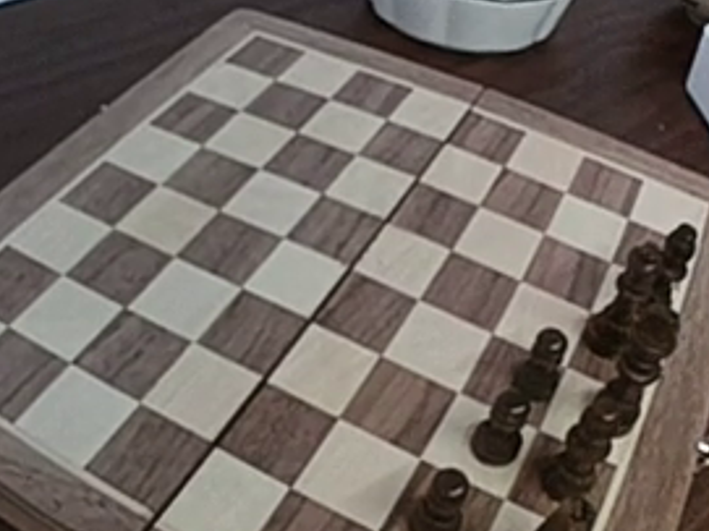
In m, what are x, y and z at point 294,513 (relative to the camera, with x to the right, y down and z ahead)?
(-0.017, 0.075, 0.257)

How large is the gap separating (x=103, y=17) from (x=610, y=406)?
38.1 cm

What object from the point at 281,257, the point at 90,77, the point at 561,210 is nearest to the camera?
the point at 281,257

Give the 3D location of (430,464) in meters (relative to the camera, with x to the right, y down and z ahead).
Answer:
(0.025, 0.063, 0.275)

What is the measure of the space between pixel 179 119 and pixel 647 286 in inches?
8.44

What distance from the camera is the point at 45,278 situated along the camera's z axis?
0.31 meters

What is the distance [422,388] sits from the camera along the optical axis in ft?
0.97

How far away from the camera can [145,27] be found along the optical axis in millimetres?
487

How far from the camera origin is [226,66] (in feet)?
1.38

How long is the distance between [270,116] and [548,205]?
0.425ft

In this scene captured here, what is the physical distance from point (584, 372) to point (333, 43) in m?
0.22

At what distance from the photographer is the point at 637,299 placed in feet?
1.00

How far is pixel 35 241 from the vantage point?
325 mm

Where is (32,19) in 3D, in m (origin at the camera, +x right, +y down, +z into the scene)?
(-0.190, -0.147, 0.485)

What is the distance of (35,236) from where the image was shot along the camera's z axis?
327 millimetres

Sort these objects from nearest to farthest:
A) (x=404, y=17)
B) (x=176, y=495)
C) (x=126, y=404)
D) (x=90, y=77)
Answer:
1. (x=176, y=495)
2. (x=126, y=404)
3. (x=90, y=77)
4. (x=404, y=17)

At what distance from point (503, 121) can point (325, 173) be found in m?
0.10

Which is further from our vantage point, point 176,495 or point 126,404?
point 126,404

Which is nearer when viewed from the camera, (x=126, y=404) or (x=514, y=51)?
(x=126, y=404)

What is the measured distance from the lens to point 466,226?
354 mm

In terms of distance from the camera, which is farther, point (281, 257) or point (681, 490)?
point (281, 257)

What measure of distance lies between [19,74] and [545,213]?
0.938 ft

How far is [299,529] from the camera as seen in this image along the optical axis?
254 mm
